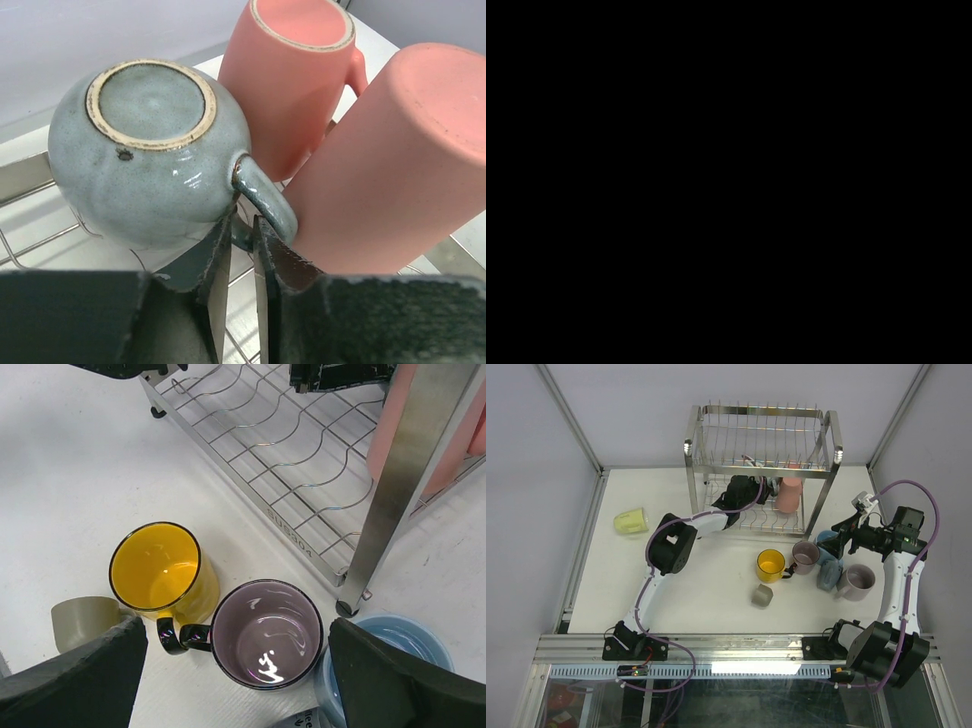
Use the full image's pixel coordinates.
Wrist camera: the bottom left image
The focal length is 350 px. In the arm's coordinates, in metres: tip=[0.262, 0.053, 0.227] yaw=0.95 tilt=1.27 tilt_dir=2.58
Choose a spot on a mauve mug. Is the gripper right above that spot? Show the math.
Mauve mug: at (267, 637)
Spot straight below the gripper: (278, 681)
Gap right in the image ≈ -0.009 m
Gap up in the image ≈ 0.042 m
Image right, in the arm's axes = (cos(yaw), sin(yaw)) = (cos(0.95), sin(0.95)) = (0.582, 0.813)
Image up, in the arm's axes = (-sin(yaw), cos(yaw)) = (-0.813, 0.582)
Move = gap right * image right + gap up * image up = -0.009 * (0.582, 0.813) + 0.042 * (-0.813, 0.582) = (-0.039, 0.017) m
Target = tip + move = (0.262, 0.053) + (-0.039, 0.017) = (0.223, 0.070) m
Length of the move = sqrt((-0.039)^2 + 0.017^2) = 0.043 m
Lined up (within 0.02 m)? 0.043 >= 0.02, so no
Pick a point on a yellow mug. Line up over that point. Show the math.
Yellow mug: at (163, 568)
Spot straight below the gripper: (278, 681)
Gap right in the image ≈ -0.126 m
Gap up in the image ≈ 0.124 m
Image right, in the arm's axes = (cos(yaw), sin(yaw)) = (cos(0.95), sin(0.95)) = (0.582, 0.813)
Image up, in the arm's axes = (-sin(yaw), cos(yaw)) = (-0.813, 0.582)
Move = gap right * image right + gap up * image up = -0.126 * (0.582, 0.813) + 0.124 * (-0.813, 0.582) = (-0.174, -0.030) m
Target = tip + move = (0.262, 0.053) + (-0.174, -0.030) = (0.088, 0.023) m
Length of the move = sqrt((-0.174)^2 + (-0.030)^2) = 0.177 m
Lined up before moving (within 0.02 m)? 0.177 >= 0.02, so no
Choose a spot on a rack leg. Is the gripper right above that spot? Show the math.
Rack leg: at (399, 491)
Spot straight below the gripper: (278, 681)
Gap right in the image ≈ 0.077 m
Gap up in the image ≈ 0.066 m
Image right, in the arm's axes = (cos(yaw), sin(yaw)) = (cos(0.95), sin(0.95)) = (0.582, 0.813)
Image up, in the arm's axes = (-sin(yaw), cos(yaw)) = (-0.813, 0.582)
Move = gap right * image right + gap up * image up = 0.077 * (0.582, 0.813) + 0.066 * (-0.813, 0.582) = (-0.009, 0.101) m
Target = tip + move = (0.262, 0.053) + (-0.009, 0.101) = (0.253, 0.154) m
Length of the move = sqrt((-0.009)^2 + 0.101^2) = 0.101 m
Lined up (within 0.02 m)? 0.101 >= 0.02, so no
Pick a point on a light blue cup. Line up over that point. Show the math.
Light blue cup: at (403, 637)
Spot straight below the gripper: (278, 681)
Gap right in the image ≈ 0.101 m
Gap up in the image ≈ 0.023 m
Image right, in the arm's axes = (cos(yaw), sin(yaw)) = (cos(0.95), sin(0.95)) = (0.582, 0.813)
Image up, in the arm's axes = (-sin(yaw), cos(yaw)) = (-0.813, 0.582)
Move = gap right * image right + gap up * image up = 0.101 * (0.582, 0.813) + 0.023 * (-0.813, 0.582) = (0.040, 0.095) m
Target = tip + move = (0.262, 0.053) + (0.040, 0.095) = (0.302, 0.148) m
Length of the move = sqrt(0.040^2 + 0.095^2) = 0.103 m
Lined up before moving (within 0.02 m)? 0.103 >= 0.02, so no
